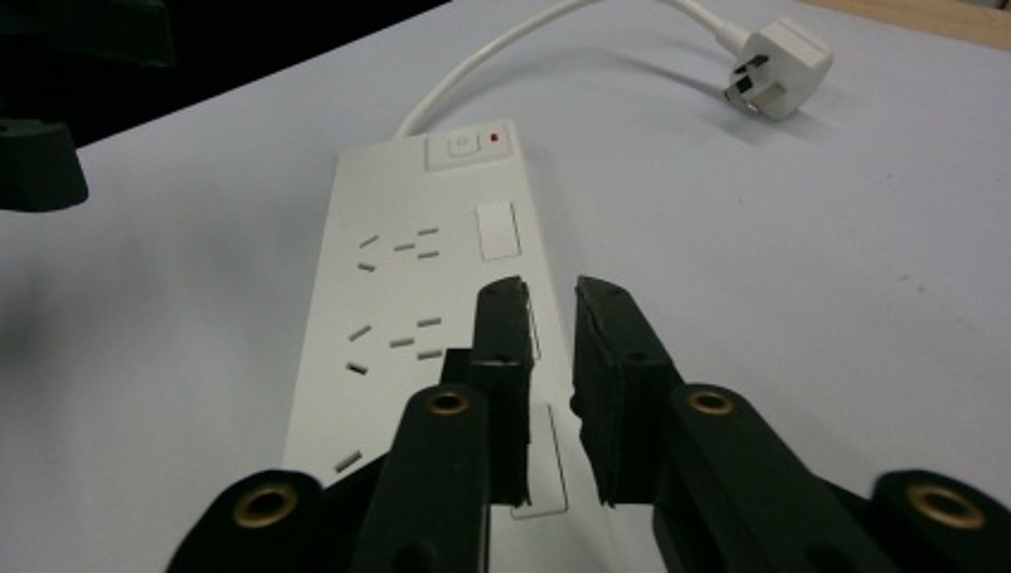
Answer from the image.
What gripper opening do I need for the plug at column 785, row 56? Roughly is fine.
37 mm
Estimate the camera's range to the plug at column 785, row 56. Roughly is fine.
227 mm
